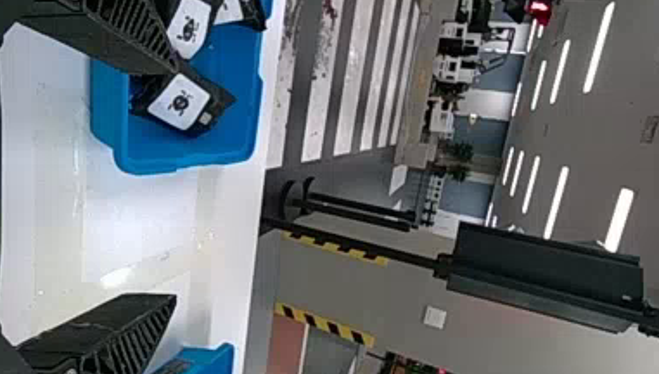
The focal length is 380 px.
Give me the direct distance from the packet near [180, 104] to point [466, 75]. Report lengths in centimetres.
Looks like 1002.7 cm.

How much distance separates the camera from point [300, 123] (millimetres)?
The camera is 2693 mm from point [300, 123].

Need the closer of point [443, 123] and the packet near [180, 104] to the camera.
Closer: the packet near [180, 104]

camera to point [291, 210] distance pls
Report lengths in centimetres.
Roughly 280.2 cm from the viewpoint.

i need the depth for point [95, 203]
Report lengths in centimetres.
I'd say 40.2 cm.

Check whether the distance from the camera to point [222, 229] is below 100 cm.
Yes.

